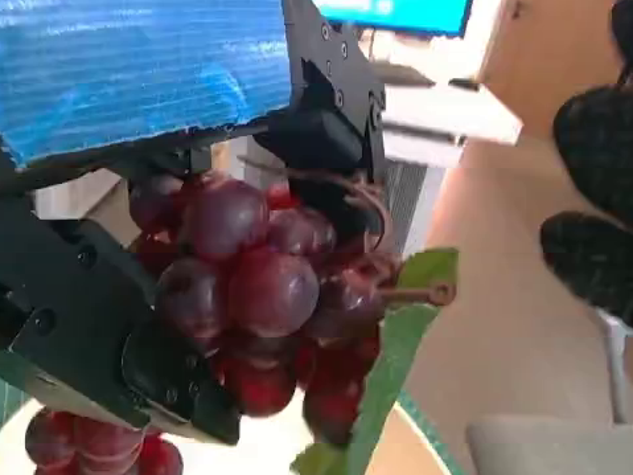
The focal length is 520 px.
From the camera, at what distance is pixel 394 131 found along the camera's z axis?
117.1 cm

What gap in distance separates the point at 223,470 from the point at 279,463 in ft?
0.11

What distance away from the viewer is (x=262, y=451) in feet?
1.09

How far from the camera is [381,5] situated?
1189mm

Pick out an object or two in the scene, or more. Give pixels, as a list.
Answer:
- grapes (246, 289)
- leaf (385, 383)

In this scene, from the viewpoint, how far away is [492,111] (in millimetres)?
1204

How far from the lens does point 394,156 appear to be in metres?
1.19

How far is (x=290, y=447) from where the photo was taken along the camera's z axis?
0.34 meters

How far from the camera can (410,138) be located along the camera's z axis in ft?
3.86

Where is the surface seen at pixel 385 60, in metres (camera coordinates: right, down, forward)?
(0.184, -0.477, 1.381)

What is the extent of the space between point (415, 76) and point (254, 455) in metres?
1.13

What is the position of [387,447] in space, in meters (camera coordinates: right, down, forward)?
(0.041, 0.122, 0.308)

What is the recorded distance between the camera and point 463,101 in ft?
4.11
